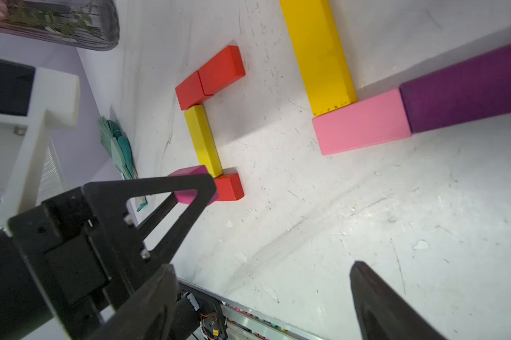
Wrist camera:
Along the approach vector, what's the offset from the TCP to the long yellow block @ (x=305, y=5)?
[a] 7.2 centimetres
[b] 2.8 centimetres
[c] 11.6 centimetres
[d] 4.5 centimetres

c

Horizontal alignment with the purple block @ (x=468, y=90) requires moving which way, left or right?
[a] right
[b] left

a

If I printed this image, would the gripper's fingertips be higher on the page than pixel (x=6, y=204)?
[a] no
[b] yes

a

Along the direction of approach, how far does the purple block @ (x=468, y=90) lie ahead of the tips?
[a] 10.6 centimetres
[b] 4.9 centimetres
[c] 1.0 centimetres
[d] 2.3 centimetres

b

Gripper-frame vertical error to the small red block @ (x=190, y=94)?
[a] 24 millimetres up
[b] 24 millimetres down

a

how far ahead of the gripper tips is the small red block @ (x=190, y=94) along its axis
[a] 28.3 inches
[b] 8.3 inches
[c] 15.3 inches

b

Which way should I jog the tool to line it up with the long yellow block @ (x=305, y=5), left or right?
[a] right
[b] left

a

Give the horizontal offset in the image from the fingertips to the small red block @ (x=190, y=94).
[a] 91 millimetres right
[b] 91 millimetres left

b

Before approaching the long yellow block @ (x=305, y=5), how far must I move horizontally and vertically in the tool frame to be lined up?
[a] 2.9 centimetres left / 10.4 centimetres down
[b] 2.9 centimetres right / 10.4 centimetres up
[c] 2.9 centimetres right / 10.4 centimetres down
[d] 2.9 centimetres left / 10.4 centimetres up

b

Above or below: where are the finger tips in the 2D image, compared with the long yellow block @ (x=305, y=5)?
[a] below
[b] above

a

